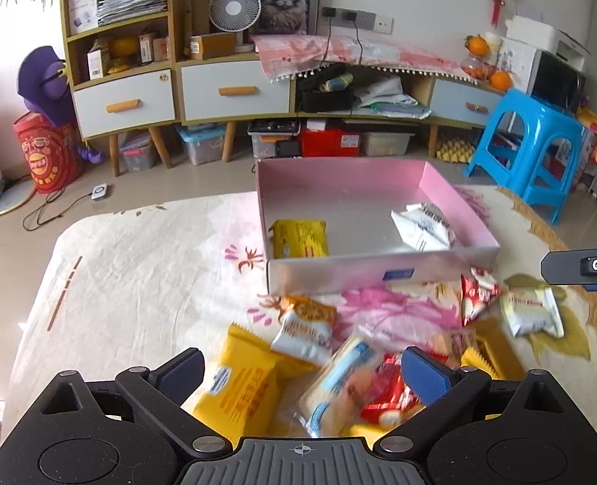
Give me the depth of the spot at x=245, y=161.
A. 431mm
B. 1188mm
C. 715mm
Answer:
B
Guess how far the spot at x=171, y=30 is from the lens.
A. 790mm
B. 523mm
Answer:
A
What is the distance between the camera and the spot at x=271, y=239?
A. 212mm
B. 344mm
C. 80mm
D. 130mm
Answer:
B
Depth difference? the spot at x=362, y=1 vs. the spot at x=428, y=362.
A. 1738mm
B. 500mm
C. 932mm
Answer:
C
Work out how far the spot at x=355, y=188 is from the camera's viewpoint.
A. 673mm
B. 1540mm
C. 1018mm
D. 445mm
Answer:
D
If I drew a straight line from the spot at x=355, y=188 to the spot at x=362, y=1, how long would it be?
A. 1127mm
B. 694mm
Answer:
A
